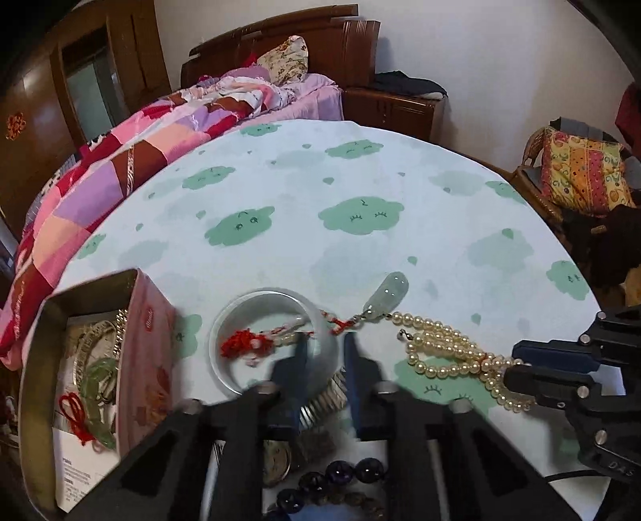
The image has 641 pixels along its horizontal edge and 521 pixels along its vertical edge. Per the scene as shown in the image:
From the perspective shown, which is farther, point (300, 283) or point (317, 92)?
point (317, 92)

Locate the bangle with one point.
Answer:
(277, 341)

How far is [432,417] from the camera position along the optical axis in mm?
62

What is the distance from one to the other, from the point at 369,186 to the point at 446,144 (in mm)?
1610

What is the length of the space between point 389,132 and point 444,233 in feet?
0.68

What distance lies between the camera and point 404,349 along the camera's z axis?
5.27 inches

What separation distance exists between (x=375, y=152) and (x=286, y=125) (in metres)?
0.16

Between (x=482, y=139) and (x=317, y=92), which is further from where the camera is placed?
(x=482, y=139)

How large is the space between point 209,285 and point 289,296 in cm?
7.2

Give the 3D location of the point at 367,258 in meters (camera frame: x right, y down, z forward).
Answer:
(0.032, -0.013, 0.176)

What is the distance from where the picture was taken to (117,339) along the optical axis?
138mm

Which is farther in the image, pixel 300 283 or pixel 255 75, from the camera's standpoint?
pixel 255 75

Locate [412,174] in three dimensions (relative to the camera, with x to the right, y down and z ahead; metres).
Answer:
(0.095, -0.108, 0.234)

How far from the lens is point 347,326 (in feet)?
0.48

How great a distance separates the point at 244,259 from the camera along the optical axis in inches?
7.26

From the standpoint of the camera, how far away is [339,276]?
6.63 inches

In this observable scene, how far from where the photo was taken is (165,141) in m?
0.65

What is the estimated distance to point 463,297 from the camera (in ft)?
0.49
